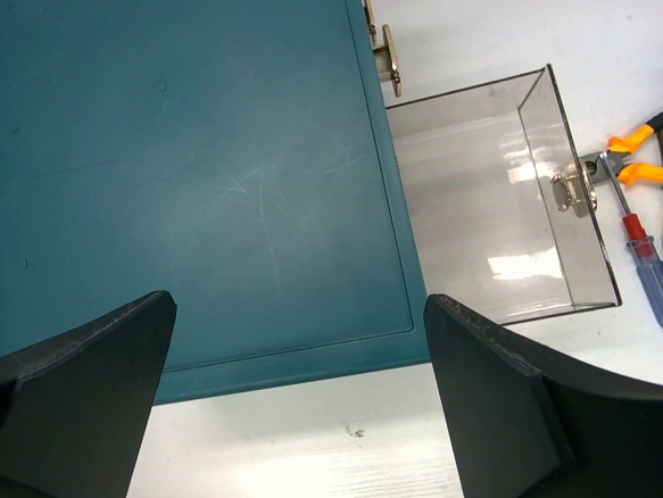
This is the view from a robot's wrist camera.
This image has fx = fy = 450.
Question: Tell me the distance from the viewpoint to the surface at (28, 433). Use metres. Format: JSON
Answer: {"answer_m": 0.073}

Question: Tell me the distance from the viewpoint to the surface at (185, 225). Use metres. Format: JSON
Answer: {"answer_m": 0.224}

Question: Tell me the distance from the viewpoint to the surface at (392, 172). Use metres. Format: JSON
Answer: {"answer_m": 0.210}

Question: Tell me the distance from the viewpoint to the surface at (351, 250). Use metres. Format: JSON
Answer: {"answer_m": 0.209}

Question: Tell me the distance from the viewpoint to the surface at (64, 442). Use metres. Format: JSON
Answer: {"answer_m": 0.084}

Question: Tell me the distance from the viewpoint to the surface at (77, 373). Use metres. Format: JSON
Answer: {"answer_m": 0.088}

